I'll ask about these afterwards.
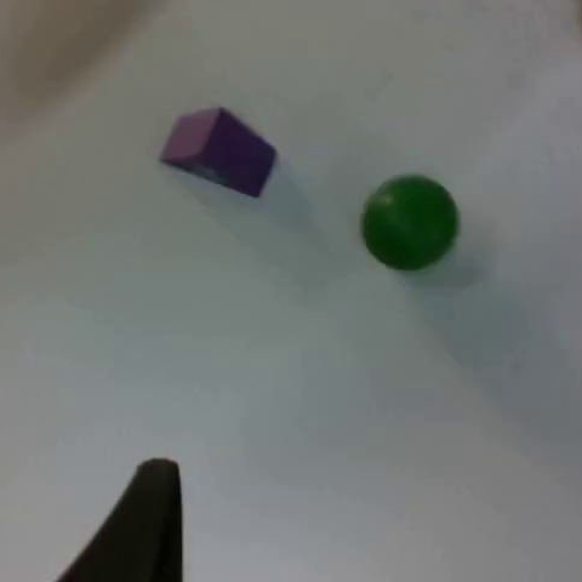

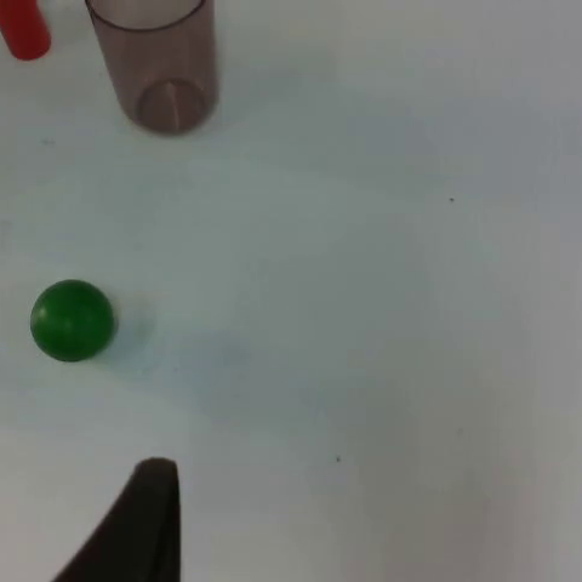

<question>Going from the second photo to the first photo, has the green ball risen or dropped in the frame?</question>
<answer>Risen.</answer>
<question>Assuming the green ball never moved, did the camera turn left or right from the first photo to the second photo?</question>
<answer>Right.</answer>
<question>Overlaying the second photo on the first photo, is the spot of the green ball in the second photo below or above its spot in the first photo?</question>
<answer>Below.</answer>
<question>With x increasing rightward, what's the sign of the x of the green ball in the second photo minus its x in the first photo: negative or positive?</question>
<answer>Negative.</answer>
